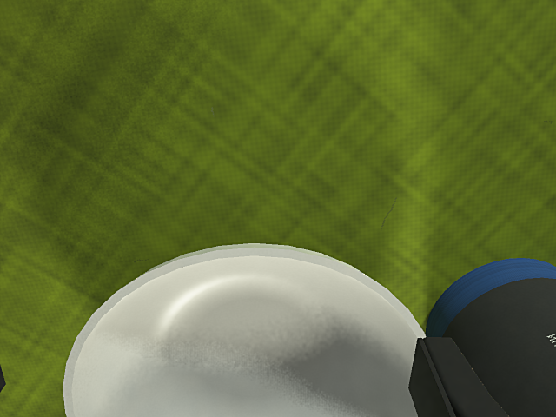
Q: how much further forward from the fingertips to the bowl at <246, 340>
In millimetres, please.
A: 73 millimetres
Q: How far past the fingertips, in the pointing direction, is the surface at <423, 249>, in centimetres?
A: 8.1 centimetres
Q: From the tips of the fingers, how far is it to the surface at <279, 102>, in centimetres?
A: 9.1 centimetres
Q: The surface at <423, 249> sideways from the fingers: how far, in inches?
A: 3.0 inches to the right
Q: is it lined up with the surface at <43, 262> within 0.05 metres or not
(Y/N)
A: N
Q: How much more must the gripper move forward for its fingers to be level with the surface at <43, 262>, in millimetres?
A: 74 millimetres
